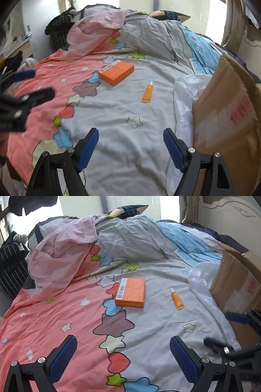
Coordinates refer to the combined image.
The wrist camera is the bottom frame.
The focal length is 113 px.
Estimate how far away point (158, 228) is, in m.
0.480
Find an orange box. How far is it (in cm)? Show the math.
Pixel: (130, 295)
Edges: (117, 291), (145, 293)
Size in pixels = √((145 - 117)² + (293 - 291)²) = 28 px
True size ≈ 7.6 cm
Depth = focal length · true size / size in pixels = 113 · 7.6 / 28 = 30.7 cm
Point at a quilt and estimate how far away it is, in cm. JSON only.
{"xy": [155, 325], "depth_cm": 25.6}
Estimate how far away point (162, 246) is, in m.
0.462
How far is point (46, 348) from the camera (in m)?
0.236
